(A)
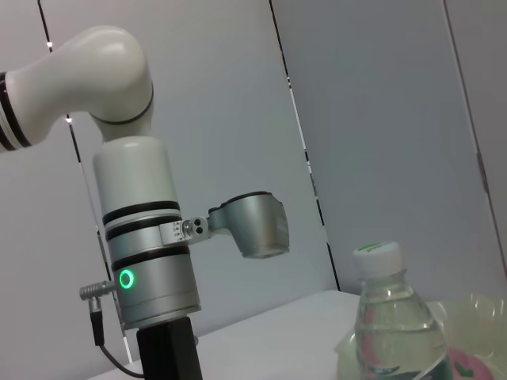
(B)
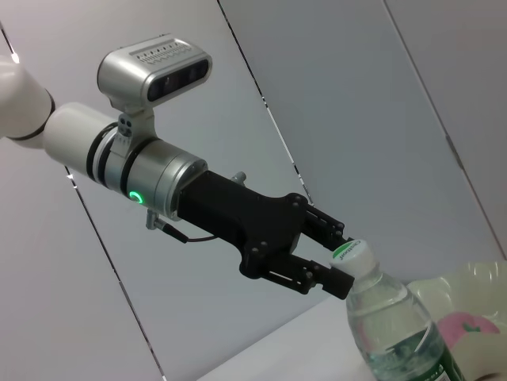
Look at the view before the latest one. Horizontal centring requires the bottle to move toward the left.
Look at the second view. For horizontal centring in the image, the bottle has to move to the left.
